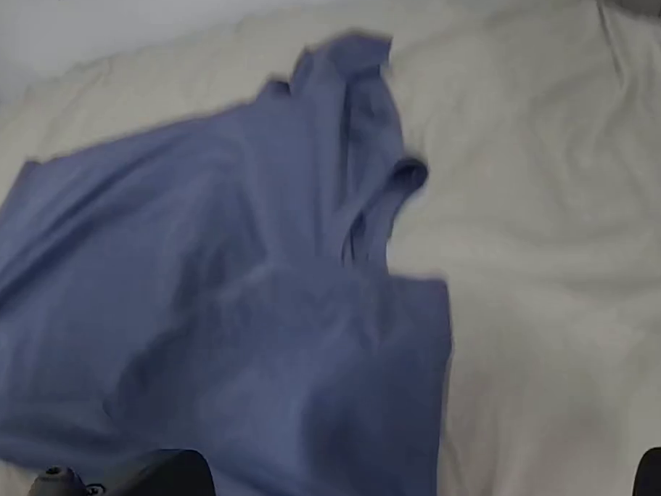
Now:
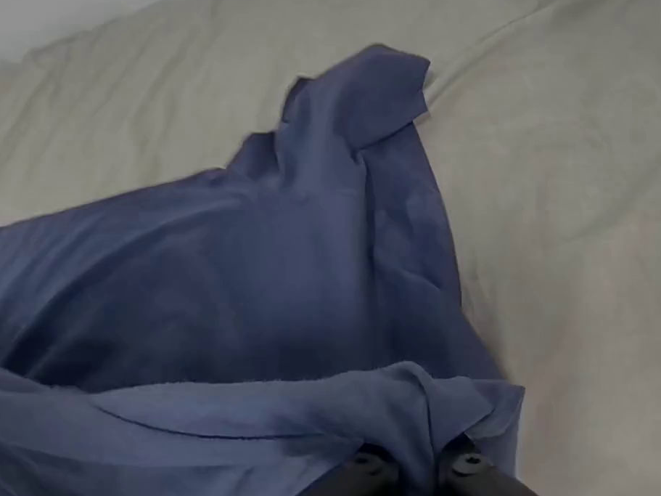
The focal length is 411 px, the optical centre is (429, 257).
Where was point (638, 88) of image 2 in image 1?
[545, 51]
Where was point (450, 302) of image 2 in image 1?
[393, 140]
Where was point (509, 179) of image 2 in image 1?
[440, 93]
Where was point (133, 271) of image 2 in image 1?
[182, 149]
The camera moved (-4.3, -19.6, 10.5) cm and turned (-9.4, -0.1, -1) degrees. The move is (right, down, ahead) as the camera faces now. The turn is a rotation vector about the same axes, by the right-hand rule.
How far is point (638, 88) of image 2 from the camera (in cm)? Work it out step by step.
In image 1: (545, 51)
Lens distortion: too large to triangulate
Depth ≈ 36.0 cm
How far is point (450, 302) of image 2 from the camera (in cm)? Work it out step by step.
In image 1: (393, 140)
Lens distortion: small
With the camera's turn undone = (393, 140) rotated by (9.4, 0.1, 1) degrees = (394, 62)
Shift in y = 62 - 302 = -240 px
Pixels from centre = 62 - 257 = -195 px
Depth = (focal length · move down - pixels from centre · move ahead) / shift = (411 · (-19.6) - (-195) · 10.5) / (-240) = (-8055.6 - (-2047.5)) / (-240) = -6008.1 / (-240) = 25.0 cm
